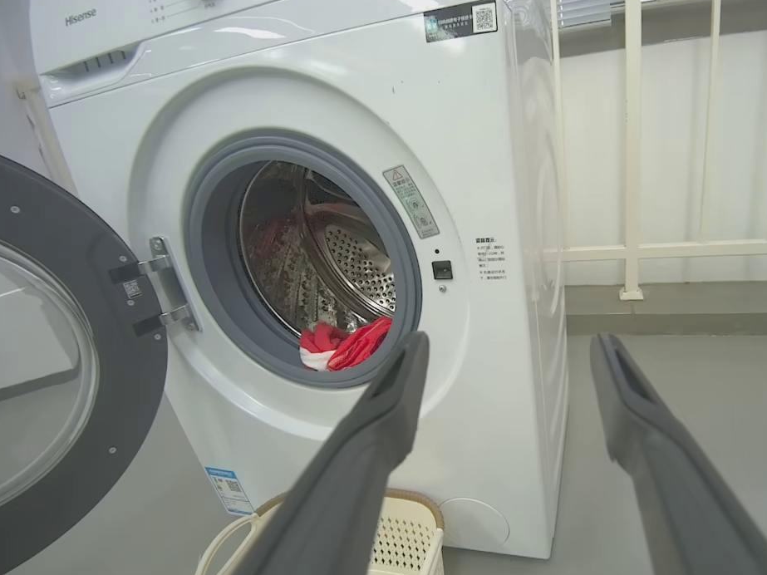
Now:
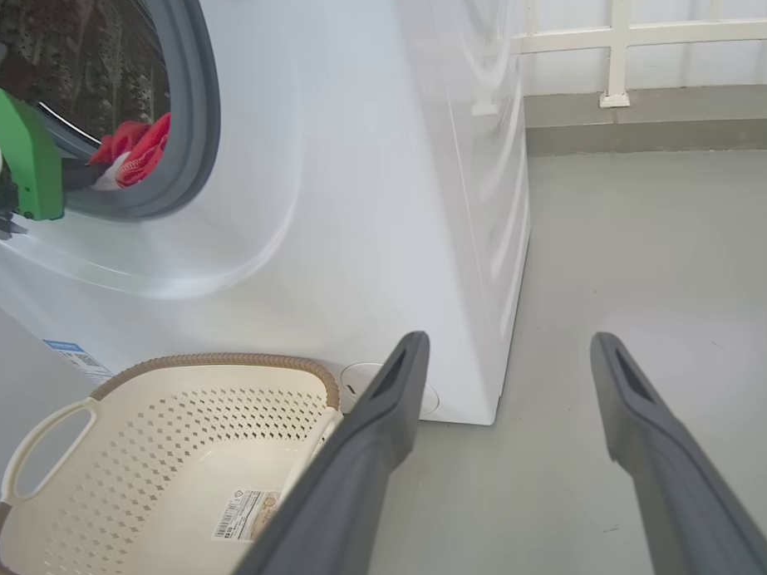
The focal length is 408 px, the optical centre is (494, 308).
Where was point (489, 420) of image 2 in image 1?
[546, 554]
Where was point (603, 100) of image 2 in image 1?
[622, 295]
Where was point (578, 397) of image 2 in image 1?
[617, 540]
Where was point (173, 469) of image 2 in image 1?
out of view
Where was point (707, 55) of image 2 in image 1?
[703, 262]
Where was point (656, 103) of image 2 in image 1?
[664, 297]
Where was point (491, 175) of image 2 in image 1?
[552, 367]
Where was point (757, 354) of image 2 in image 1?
[763, 508]
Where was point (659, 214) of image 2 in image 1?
[674, 388]
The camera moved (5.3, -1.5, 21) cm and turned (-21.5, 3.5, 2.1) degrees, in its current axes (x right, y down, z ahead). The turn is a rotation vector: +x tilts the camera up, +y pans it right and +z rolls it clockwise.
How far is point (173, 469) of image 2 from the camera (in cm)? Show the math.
Same point in image 1: out of view, so can't triangulate
Estimated depth ≈ 49.7 cm
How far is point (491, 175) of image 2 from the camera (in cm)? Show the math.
Same point in image 1: (552, 367)
Lens distortion: small
Without the rotation = (552, 367) rotated by (21.5, -3.5, -2.1) degrees = (527, 210)
Disparity in x = 527 − 491 = 36 px
Pixels from centre = 527 − 494 = 33 px
Depth = (focal length × move right − pixels from centre × move ahead) / disparity = (408 × 5.3 − 33 × 21) / 36 = (2162.4 − 693) / 36 = 1469.4 / 36 = 40.8 cm
